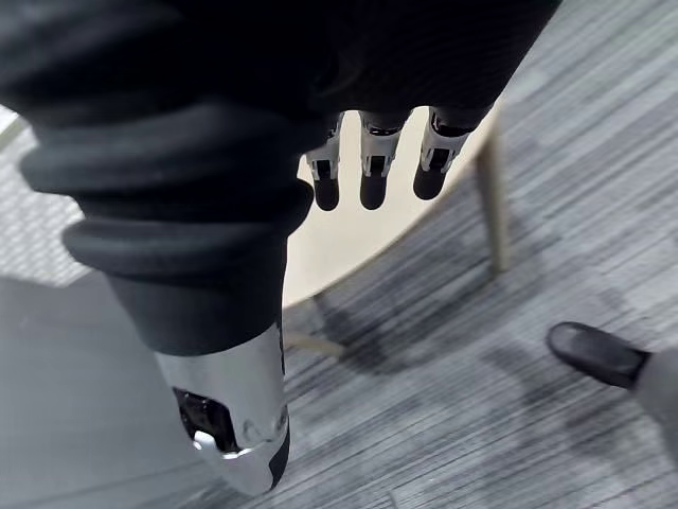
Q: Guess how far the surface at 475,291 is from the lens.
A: The depth is 0.608 meters.
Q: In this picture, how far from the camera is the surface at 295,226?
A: It's roughly 0.064 meters from the lens.
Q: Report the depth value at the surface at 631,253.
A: About 0.524 meters from the camera.
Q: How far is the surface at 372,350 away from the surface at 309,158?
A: Roughly 0.582 meters in a straight line.
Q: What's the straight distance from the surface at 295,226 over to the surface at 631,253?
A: Around 0.681 meters, point to point.
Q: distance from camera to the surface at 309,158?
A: The depth is 0.126 meters.
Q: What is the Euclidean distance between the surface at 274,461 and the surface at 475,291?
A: They're about 0.576 meters apart.
